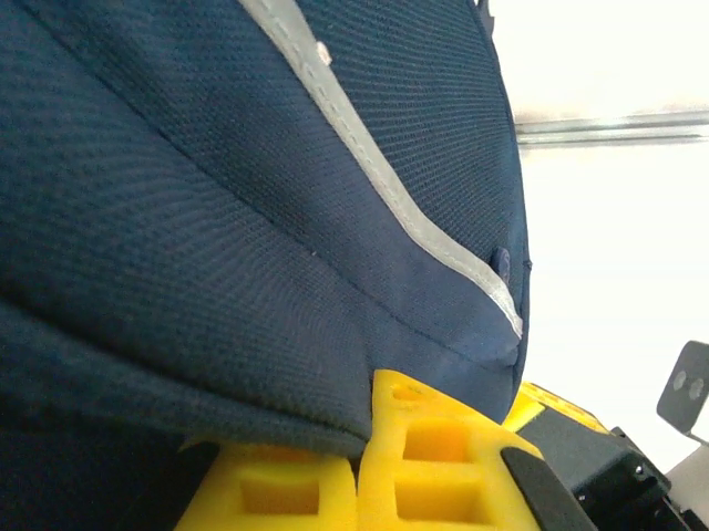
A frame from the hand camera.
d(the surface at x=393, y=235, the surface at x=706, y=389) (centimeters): 17
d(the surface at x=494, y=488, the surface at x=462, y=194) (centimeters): 10
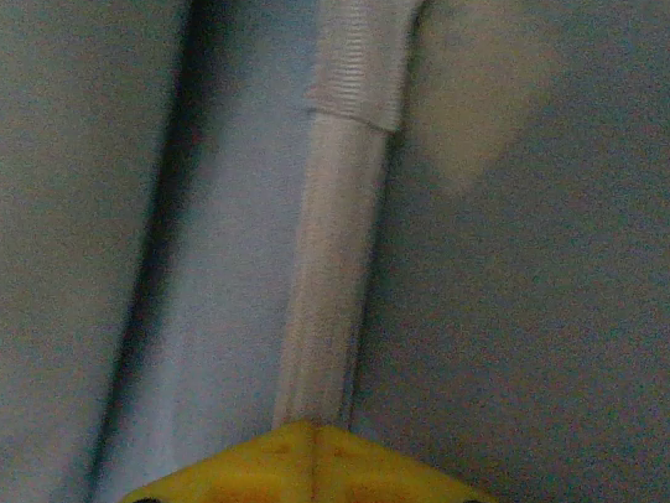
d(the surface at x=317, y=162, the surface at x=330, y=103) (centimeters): 1
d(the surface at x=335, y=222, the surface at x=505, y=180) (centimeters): 3
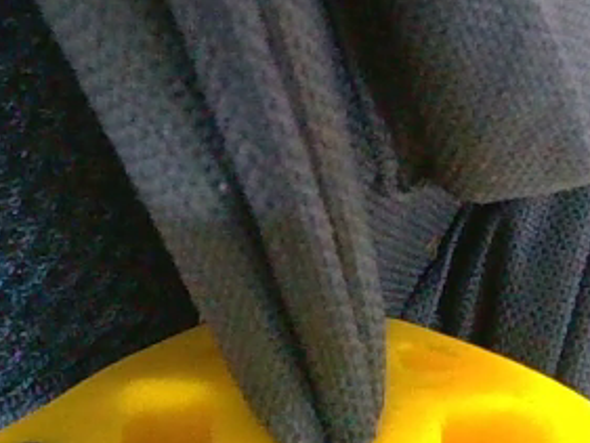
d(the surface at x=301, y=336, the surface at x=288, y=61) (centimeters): 2
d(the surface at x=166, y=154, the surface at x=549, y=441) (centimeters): 4
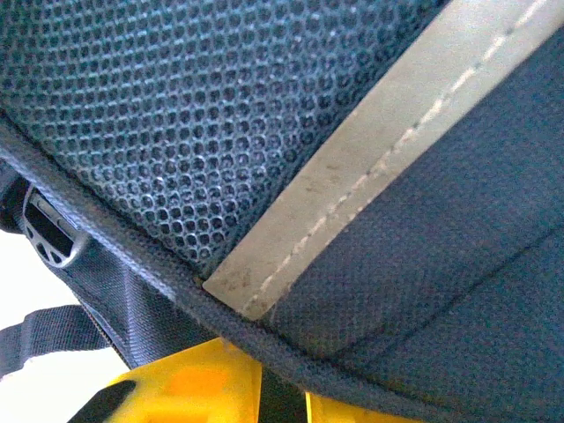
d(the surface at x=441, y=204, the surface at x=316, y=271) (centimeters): 3
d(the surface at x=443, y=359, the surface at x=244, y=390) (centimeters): 4
